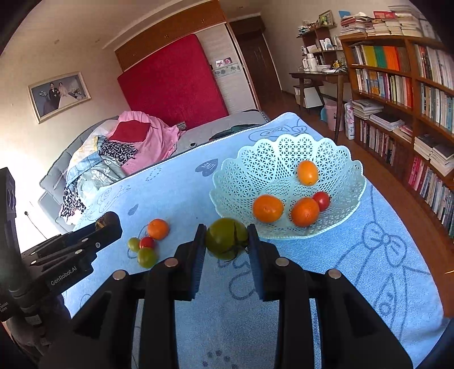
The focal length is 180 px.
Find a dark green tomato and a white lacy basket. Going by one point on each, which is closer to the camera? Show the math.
Dark green tomato: pixel (226, 238), depth ≈ 10.7 cm
White lacy basket: pixel (262, 168), depth ≈ 30.6 cm
Depths: 10.7 < 30.6
Closer to the camera: dark green tomato
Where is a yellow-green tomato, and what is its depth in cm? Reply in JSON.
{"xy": [147, 257], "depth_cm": 23.4}
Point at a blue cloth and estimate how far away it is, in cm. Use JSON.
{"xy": [226, 328], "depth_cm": 14.2}
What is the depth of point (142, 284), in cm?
6.6
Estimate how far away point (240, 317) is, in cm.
14.8
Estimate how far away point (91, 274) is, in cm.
25.6
